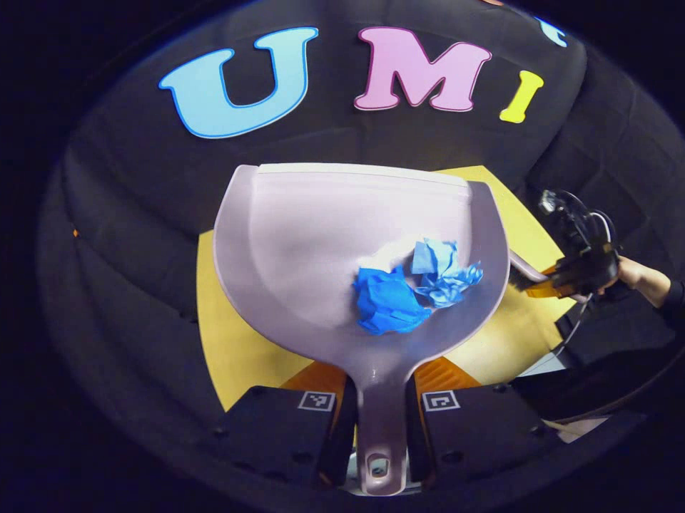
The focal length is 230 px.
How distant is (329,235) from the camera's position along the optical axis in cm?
15.1

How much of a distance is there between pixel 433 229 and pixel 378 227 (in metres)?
0.040

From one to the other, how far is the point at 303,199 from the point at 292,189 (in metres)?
0.012

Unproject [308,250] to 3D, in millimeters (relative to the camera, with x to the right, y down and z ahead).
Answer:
(-22, -5, 149)

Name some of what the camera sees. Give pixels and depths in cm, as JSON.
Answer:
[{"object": "dustpan", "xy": [321, 242], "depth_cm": 15.0}, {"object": "yellow desktop", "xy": [235, 349], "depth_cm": 30.6}]

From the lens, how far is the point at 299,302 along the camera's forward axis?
0.453ft

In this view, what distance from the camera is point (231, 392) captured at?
0.265m

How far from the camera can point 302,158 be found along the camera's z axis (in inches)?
14.03

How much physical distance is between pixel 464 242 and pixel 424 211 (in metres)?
0.039

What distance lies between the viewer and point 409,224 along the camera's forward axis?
0.153m

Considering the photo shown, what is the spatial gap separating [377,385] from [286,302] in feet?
0.251

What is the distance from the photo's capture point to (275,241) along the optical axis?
0.484 ft

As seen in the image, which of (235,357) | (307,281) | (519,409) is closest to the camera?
(519,409)

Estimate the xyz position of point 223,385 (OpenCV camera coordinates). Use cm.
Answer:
(-20.0, 22.6, 27.2)

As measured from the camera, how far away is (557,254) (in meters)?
0.315

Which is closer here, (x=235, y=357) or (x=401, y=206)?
(x=401, y=206)

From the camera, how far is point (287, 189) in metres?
0.151

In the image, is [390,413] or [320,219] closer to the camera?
[390,413]
